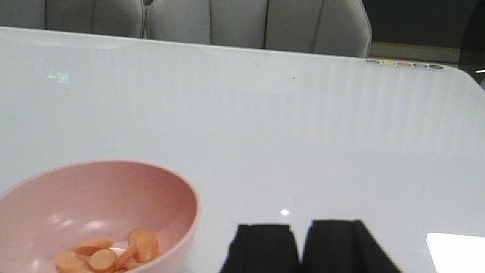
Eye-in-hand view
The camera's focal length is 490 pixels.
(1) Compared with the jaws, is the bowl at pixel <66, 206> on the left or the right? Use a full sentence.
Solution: In the photo, the bowl at pixel <66, 206> is found to the left of the gripper.
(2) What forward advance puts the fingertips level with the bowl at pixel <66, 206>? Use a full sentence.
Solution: The forward offset of the bowl at pixel <66, 206> from the gripper's fingertips along the gripper's axis is 215 millimeters.
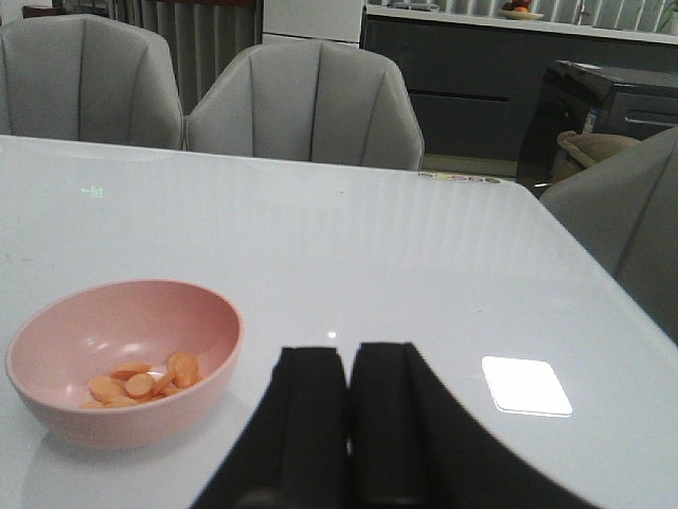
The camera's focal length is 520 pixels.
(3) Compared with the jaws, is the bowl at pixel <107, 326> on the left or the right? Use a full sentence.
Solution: In the photo, the bowl at pixel <107, 326> is found to the left of the gripper.
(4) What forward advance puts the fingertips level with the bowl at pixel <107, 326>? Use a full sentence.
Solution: The forward offset of the bowl at pixel <107, 326> from the gripper's fingertips along the gripper's axis is 219 millimeters.
